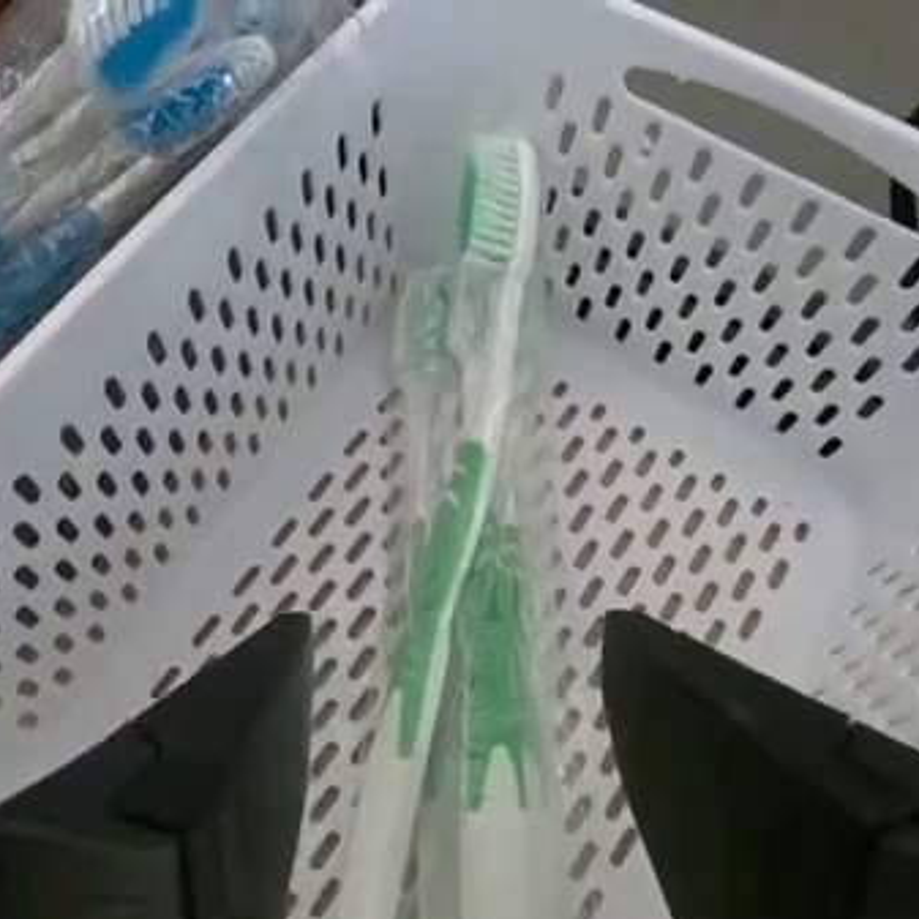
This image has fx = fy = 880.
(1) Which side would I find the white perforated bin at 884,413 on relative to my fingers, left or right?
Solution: Right
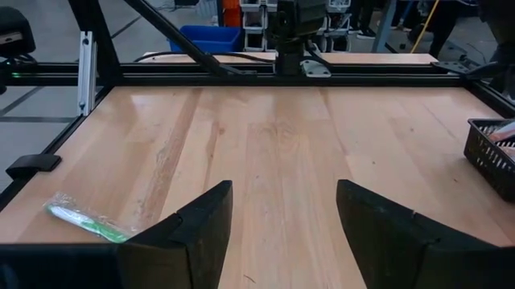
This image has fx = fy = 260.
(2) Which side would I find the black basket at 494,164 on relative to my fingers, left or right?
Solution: Right
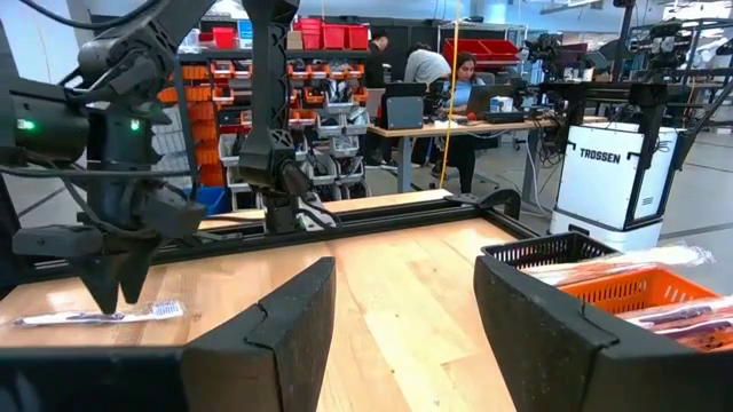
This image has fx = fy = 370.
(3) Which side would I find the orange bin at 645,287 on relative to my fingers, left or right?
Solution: Right
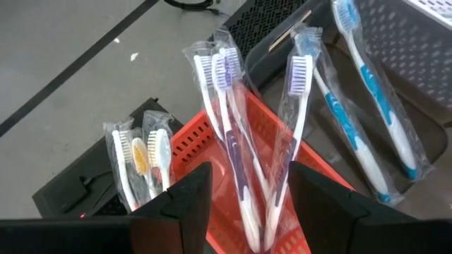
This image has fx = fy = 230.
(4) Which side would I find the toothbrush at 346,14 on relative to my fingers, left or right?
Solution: Right
